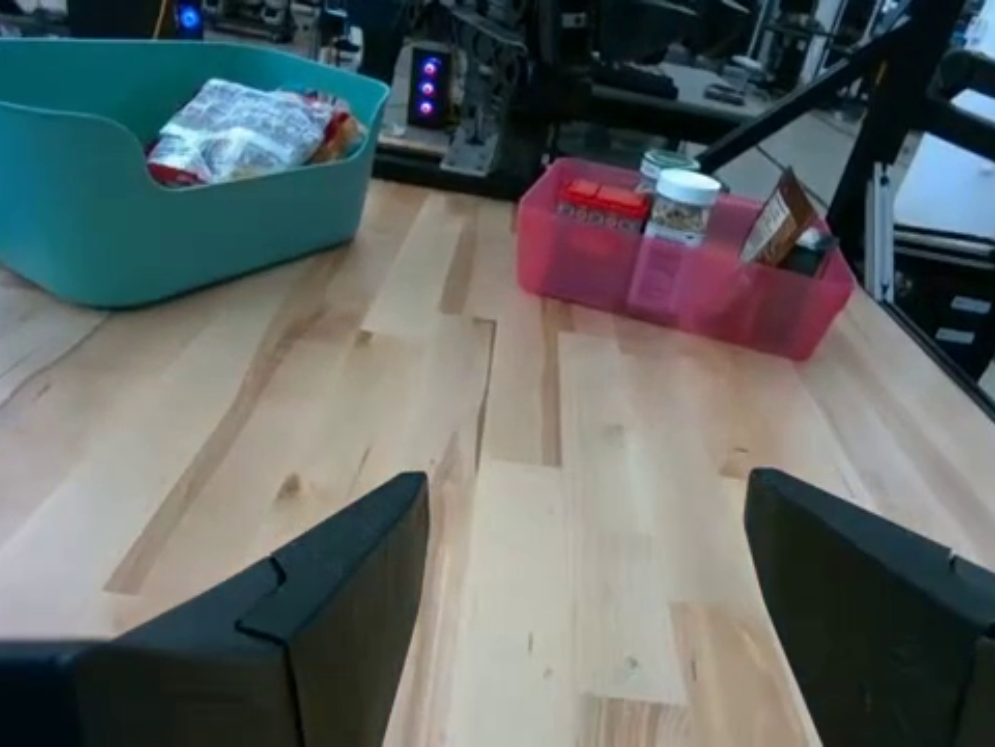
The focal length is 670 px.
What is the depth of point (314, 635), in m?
0.063
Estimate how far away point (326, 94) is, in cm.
55.4
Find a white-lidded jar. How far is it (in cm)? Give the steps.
Pixel: (687, 189)
Opposite edges: (675, 241), (692, 172)
Span in pixels = sqrt((692 - 675)^2 + (241 - 172)^2) = 71 px
Actual span ≈ 5.0 cm
Depth = focal length * actual span / span in pixels = 670 * 5.0 / 71 = 47.2 cm
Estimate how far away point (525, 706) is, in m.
0.235
